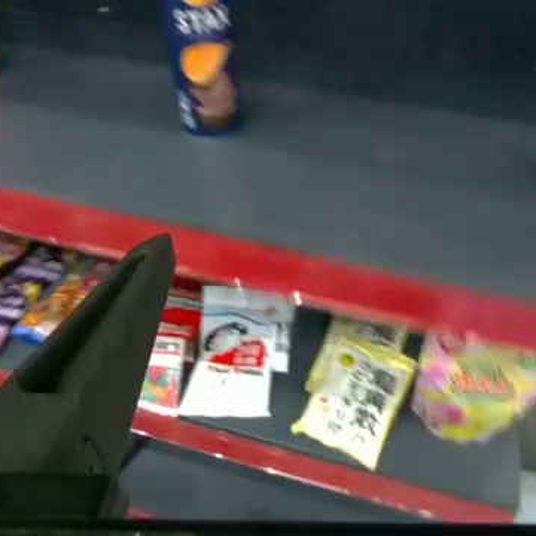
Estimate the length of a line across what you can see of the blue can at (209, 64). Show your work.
Physical size ≈ 5.8 cm
Edge pixels: (172, 70), (233, 61)
Apparent size = sqrt((233 - 172)^2 + (70 - 61)^2) = 62 px
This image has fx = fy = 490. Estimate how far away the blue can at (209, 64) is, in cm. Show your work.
Depth = focal length * physical size / apparent size = 490 * 5.8 / 62 = 45.8 cm
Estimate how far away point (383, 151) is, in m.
0.526
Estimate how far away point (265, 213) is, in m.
0.438
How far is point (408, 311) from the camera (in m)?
0.395
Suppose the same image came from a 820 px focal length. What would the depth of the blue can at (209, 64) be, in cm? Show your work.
Depth = focal length * physical size / apparent size = 820 * 5.8 / 62 = 76.7 cm
